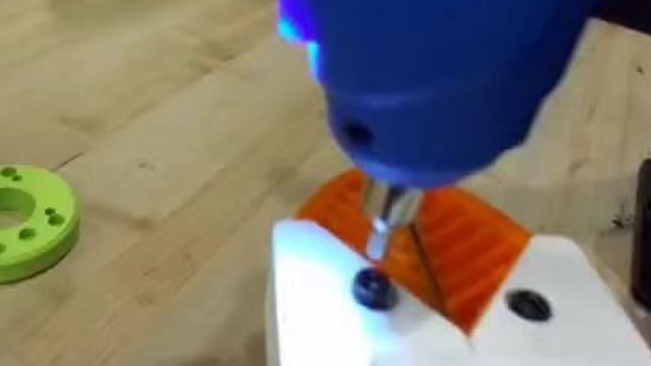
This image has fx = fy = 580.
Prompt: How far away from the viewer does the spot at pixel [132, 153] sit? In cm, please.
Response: 42.1 cm

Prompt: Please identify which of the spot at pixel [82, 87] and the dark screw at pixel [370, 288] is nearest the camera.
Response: the dark screw at pixel [370, 288]

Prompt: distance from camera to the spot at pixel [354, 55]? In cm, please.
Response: 8.5 cm

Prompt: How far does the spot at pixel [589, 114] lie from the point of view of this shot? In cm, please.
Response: 61.4 cm

